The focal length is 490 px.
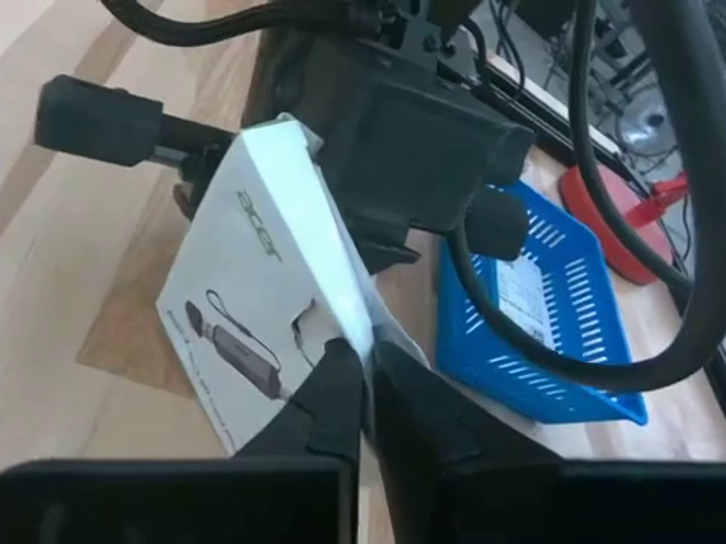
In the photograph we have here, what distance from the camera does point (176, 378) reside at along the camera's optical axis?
0.174 m

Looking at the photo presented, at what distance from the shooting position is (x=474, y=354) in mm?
255

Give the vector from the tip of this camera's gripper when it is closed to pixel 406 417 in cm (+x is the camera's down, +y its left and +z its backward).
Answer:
(0.3, -0.6, 3.5)

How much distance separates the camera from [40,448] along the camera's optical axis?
139 mm

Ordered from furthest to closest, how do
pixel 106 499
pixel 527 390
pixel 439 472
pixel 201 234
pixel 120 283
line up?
1. pixel 527 390
2. pixel 120 283
3. pixel 201 234
4. pixel 439 472
5. pixel 106 499

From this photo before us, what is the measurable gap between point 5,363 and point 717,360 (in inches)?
22.23

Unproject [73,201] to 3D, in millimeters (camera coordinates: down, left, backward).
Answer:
(-28, 114, -183)

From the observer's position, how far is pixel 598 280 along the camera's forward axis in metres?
0.334

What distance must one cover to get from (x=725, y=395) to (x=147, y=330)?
511 millimetres

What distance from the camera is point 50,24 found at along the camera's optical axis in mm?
217

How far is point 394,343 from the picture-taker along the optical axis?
4.13 inches

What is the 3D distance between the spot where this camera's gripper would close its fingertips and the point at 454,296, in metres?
0.169

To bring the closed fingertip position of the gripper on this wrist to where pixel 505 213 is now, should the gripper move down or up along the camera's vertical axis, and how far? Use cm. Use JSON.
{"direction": "up", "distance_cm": 4.2}

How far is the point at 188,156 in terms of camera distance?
0.486 feet

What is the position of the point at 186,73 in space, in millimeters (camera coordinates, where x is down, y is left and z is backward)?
(-107, 95, -256)

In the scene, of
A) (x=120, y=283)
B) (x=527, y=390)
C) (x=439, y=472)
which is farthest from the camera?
(x=527, y=390)

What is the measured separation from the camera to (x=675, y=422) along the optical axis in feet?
1.257

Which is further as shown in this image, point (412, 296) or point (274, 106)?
point (412, 296)

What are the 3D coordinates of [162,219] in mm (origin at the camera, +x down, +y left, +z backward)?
(-22, 86, -204)

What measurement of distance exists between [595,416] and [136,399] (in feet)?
0.763

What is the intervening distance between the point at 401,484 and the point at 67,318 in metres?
0.138

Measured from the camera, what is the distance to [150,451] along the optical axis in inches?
6.21

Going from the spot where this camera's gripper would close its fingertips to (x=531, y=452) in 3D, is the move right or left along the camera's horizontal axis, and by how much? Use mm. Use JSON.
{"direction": "right", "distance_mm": 20}

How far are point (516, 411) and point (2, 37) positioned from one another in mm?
313

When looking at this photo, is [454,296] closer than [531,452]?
No

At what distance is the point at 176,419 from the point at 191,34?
129 millimetres

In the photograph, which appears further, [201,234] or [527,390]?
[527,390]
